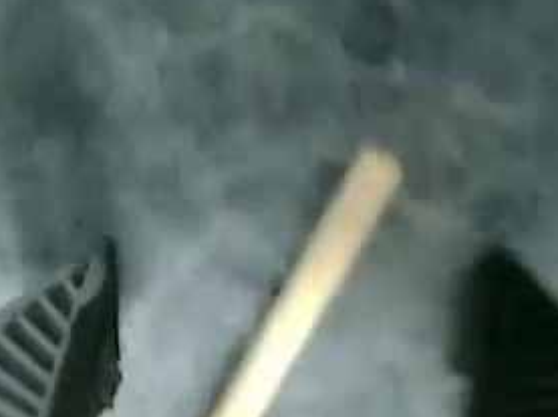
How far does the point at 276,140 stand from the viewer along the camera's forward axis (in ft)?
0.362

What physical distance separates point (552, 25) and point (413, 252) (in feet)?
0.109

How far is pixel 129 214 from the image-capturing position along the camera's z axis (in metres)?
0.113

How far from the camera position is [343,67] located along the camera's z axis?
0.107m

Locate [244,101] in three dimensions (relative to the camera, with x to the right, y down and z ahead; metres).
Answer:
(-0.004, -0.013, 0.107)

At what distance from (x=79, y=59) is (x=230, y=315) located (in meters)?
0.041

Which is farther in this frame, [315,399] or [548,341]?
[315,399]

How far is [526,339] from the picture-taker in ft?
0.353

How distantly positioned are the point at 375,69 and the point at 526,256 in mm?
35

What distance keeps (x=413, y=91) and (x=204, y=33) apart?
0.026 metres

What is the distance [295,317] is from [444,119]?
0.106 feet

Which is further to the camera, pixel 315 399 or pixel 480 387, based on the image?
pixel 315 399

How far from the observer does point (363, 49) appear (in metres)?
0.106

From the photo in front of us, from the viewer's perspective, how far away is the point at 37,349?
4.15 inches

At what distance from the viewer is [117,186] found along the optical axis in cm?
11.1

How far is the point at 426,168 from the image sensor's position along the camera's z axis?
11.5 cm

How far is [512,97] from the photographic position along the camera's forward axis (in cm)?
11.1

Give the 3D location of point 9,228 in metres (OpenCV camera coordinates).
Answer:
(-0.034, 0.003, 0.112)

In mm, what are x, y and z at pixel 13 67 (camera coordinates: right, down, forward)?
(-30, -16, 102)
